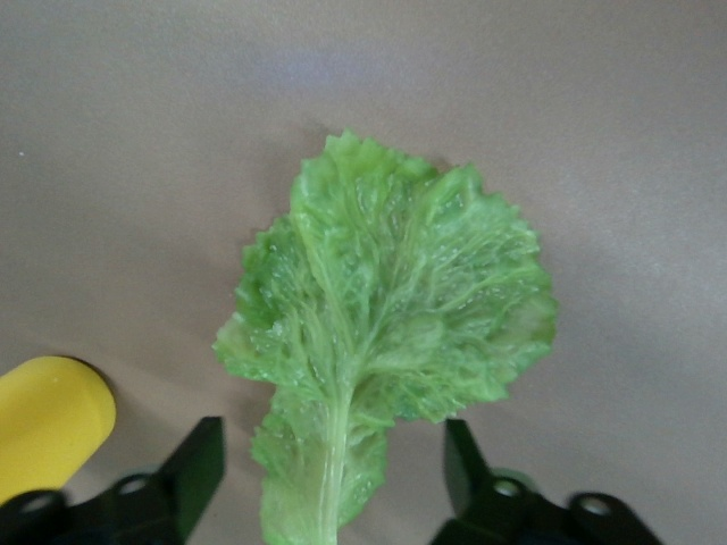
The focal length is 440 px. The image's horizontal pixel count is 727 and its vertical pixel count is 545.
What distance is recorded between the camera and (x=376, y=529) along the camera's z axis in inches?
8.18

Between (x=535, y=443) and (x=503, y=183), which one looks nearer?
(x=503, y=183)

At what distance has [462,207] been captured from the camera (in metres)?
0.151

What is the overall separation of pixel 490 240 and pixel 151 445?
175mm

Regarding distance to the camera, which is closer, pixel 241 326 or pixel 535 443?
pixel 241 326

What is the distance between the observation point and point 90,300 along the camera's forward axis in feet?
0.593

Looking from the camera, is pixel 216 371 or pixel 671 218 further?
pixel 216 371

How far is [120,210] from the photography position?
0.557 feet

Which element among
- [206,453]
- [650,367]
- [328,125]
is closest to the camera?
[206,453]

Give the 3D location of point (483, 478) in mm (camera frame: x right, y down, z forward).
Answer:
(31, 54, 115)

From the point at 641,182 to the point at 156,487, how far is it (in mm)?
183

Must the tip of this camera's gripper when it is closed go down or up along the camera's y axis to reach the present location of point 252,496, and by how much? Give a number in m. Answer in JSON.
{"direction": "down", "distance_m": 0.045}

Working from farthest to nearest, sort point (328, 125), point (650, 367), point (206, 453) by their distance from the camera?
1. point (650, 367)
2. point (328, 125)
3. point (206, 453)

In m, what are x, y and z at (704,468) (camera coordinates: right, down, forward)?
(0.148, 0.085, 0.191)

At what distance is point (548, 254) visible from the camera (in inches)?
6.59

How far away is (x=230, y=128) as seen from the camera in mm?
159

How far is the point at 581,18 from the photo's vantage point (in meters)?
0.145

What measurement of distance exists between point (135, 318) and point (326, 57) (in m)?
0.128

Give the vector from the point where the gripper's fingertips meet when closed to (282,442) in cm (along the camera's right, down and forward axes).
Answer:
(-2.2, 0.5, 0.6)

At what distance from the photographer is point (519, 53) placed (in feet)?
0.487

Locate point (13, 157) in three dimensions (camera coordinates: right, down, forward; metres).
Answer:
(-0.134, -0.045, 0.166)

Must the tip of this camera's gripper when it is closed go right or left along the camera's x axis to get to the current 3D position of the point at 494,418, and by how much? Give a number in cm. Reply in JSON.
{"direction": "right", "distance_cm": 6.6}

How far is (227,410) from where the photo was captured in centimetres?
19.3

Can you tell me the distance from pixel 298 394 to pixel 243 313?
3.8 centimetres

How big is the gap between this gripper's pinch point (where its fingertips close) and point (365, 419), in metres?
0.013

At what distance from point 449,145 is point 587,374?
10.9cm

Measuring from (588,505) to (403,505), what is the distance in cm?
12.2
